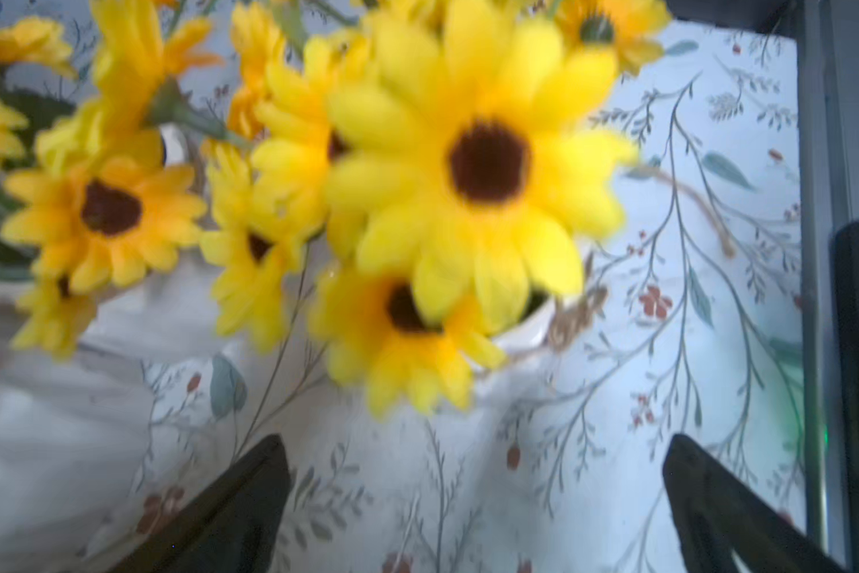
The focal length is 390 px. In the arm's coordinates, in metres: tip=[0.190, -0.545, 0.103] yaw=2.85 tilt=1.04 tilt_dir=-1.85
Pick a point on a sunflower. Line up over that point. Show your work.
Sunflower: pixel (613, 12)
Spot straight below the gripper: (481, 471)
Error right in the picture ≈ 0.043 m
Error up in the picture ≈ 0.105 m
Picture right, in the arm's axes = (cos(yaw), sin(yaw)) = (cos(2.85), sin(2.85)) = (-0.958, 0.287)
Picture up, in the arm's axes = (-sin(yaw), cos(yaw)) = (-0.287, -0.958)
Move = error right · picture right + error up · picture up = 0.043 · (-0.958, 0.287) + 0.105 · (-0.287, -0.958) = (-0.071, -0.088) m
Target = tip + move = (0.190, -0.545) + (-0.071, -0.088) = (0.119, -0.633) m
Length of the move = √((-0.071)² + (-0.088)²) = 0.113 m
Lined up before the move (within 0.02 m)? 0.113 ≥ 0.02, so no
